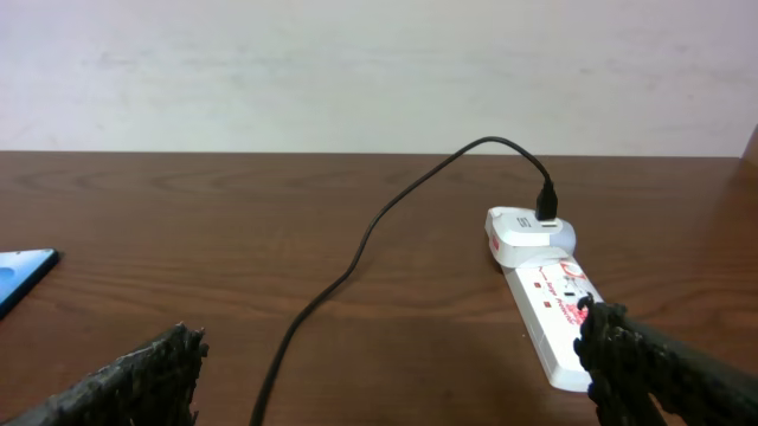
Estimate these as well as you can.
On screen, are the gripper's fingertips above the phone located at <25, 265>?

No.

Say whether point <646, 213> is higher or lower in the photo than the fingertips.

Higher.

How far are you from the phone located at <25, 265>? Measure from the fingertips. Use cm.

43.3 centimetres.

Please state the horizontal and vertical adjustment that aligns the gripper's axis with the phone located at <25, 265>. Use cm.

Left 33.9 centimetres, down 12.9 centimetres.

